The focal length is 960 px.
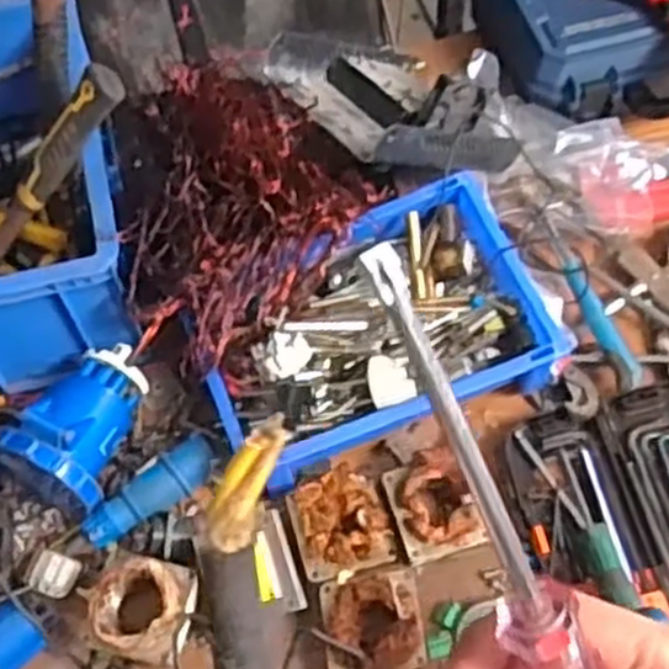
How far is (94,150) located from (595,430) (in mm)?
520

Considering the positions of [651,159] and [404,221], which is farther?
[651,159]

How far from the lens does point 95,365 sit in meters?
0.905

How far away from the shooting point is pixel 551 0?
1.068 meters

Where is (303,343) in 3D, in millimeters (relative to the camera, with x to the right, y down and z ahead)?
(-26, 8, 869)

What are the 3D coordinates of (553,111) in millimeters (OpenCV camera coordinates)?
(244, -247, 1050)

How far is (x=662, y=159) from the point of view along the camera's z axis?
3.357 feet

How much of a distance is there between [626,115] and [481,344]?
385mm

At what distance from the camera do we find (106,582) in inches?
32.58

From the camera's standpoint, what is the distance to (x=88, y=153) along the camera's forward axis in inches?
33.53

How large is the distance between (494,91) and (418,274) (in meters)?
0.239

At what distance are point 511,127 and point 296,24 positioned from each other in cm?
59.6

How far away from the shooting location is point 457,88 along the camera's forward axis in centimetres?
97.0

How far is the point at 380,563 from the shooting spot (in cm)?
82.5

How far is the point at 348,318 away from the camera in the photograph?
881mm

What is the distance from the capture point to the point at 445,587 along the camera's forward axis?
2.779 ft

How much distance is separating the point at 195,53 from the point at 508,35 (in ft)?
1.242

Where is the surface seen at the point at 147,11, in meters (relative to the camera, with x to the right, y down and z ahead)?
(-0.265, -0.461, 1.388)

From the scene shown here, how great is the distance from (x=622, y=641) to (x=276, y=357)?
2.067 feet
